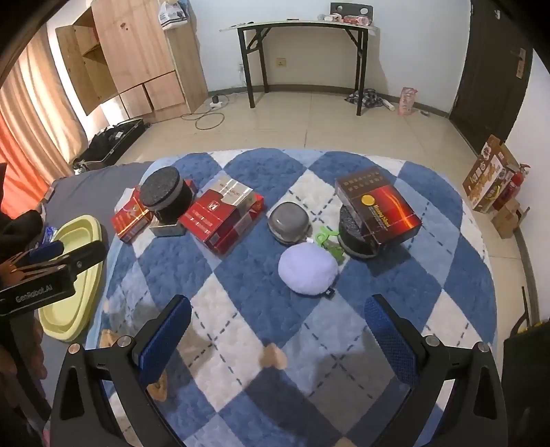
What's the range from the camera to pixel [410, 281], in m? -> 0.207 m
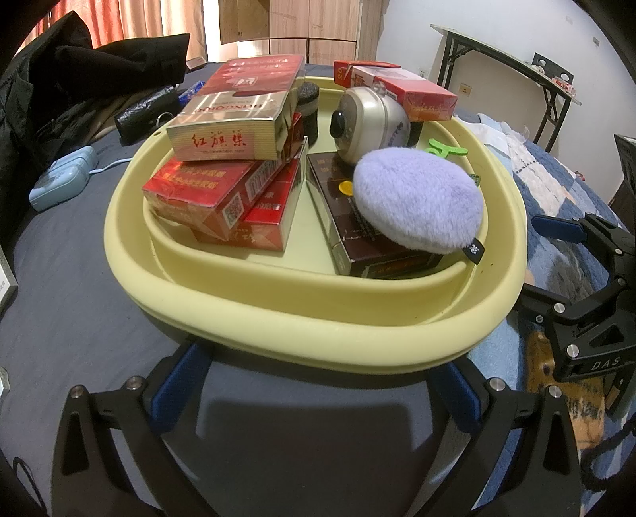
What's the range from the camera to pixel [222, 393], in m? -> 0.088 m
